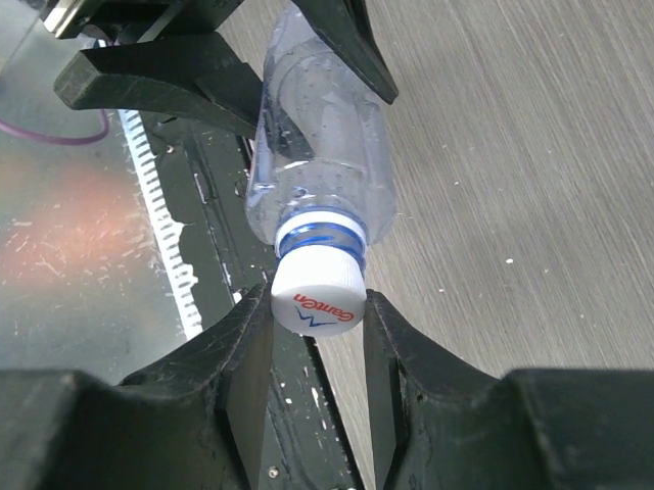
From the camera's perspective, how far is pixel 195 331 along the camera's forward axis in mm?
465

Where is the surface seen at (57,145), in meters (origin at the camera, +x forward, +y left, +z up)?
(0.530, 0.326, 0.120)

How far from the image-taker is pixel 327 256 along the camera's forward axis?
13.4 cm

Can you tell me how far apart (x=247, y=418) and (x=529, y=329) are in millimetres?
331

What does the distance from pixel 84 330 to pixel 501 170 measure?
1.577ft

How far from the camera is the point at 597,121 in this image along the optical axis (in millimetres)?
354

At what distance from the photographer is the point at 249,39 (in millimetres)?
453

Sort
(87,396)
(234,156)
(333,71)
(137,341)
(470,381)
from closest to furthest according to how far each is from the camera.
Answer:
(87,396)
(470,381)
(333,71)
(234,156)
(137,341)

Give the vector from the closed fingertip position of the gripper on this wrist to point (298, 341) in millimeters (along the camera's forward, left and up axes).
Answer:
(281, 25, -77)

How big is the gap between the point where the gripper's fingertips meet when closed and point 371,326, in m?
0.035

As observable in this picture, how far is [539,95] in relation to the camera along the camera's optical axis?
36.8 cm

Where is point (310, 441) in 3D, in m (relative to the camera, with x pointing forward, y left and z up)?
(0.426, 0.016, -0.190)

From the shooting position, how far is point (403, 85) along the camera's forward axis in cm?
40.3

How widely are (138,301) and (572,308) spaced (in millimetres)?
430

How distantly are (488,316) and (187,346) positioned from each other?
1.094 ft

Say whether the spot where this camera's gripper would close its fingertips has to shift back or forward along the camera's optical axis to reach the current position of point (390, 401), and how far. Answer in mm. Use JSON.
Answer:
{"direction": "back", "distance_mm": 68}

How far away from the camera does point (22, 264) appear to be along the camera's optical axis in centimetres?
54.4

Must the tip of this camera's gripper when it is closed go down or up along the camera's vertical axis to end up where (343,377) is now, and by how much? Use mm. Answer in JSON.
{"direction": "down", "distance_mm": 108}

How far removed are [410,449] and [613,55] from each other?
40.2cm

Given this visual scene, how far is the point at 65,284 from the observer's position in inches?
20.52

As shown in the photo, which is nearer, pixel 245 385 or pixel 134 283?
pixel 245 385

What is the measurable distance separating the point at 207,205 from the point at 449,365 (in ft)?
1.363

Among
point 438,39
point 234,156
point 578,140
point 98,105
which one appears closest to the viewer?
point 98,105

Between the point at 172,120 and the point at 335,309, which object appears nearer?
the point at 335,309

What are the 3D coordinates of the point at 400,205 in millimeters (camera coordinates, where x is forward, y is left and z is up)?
(402, -66, 36)

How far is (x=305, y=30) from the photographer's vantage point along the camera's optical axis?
0.202 meters

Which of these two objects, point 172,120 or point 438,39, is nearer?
point 438,39
